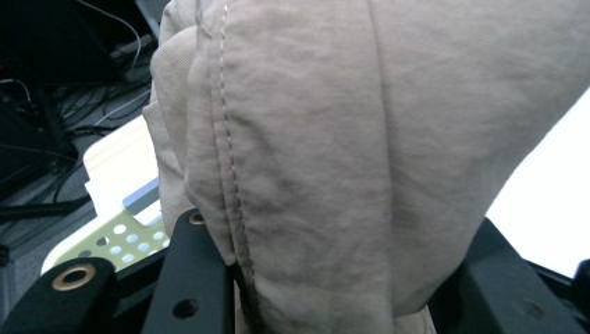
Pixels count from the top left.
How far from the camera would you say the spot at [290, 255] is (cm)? 6.1
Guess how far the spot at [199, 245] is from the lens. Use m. 0.071
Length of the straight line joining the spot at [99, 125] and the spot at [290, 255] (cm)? 169.1
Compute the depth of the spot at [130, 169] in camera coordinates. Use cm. 39.3
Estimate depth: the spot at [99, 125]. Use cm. 144.7
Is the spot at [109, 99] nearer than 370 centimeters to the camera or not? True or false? true
